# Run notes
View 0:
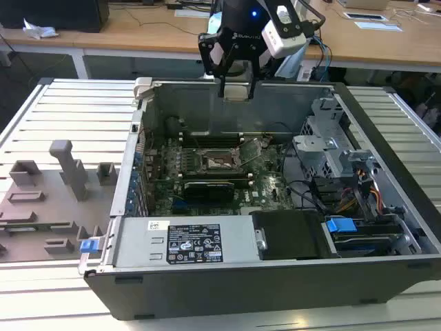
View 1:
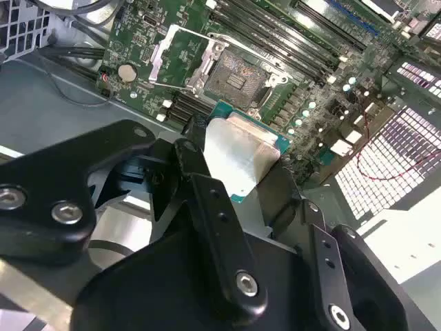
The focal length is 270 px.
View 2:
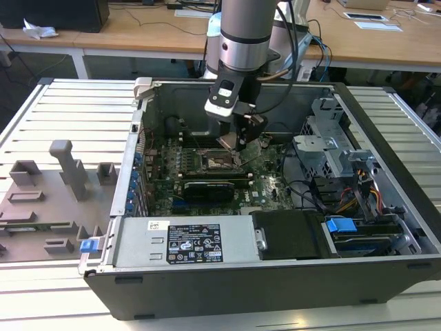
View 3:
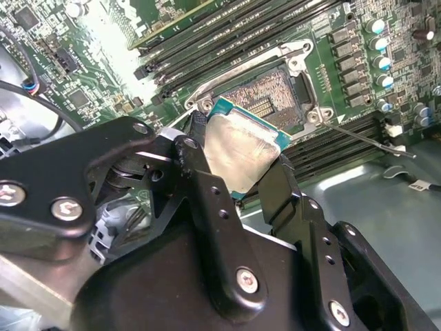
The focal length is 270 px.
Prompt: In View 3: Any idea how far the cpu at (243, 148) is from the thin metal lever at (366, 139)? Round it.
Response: The straight-line distance between the cpu at (243, 148) and the thin metal lever at (366, 139) is 14 cm.

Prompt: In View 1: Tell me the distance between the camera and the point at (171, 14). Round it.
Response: Looking through the camera, the point at (171, 14) is about 28 cm away.

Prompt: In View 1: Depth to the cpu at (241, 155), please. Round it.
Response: From the lens, the cpu at (241, 155) is about 15 cm away.

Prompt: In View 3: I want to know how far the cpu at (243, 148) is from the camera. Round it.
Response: The depth at the cpu at (243, 148) is 14 cm.

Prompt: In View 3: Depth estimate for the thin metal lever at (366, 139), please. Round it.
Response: Relative to the camera, the thin metal lever at (366, 139) sits at a depth of 22 cm.

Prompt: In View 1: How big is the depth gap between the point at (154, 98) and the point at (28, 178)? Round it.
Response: The depth gap between the point at (28, 178) and the farther point at (154, 98) is 27 cm.

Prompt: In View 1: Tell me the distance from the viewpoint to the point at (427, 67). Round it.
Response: The range from the camera to the point at (427, 67) is 26 cm.

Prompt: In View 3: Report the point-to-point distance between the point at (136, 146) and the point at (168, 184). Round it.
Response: The estimated distance from the point at (168, 184) to the point at (136, 146) is 2 cm.

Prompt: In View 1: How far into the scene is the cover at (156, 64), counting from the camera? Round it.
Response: Relative to the camera, the cover at (156, 64) sits at a depth of 26 cm.

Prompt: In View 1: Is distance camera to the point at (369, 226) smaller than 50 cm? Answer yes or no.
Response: yes

